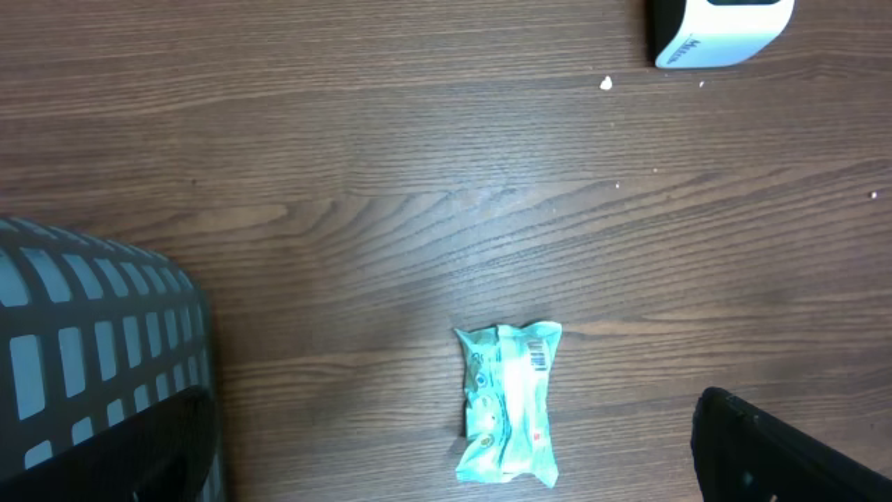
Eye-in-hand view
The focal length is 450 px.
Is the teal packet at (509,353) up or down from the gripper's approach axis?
Down.
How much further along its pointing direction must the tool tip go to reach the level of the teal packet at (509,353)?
212 mm.
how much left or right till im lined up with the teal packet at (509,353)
48 mm to the right.
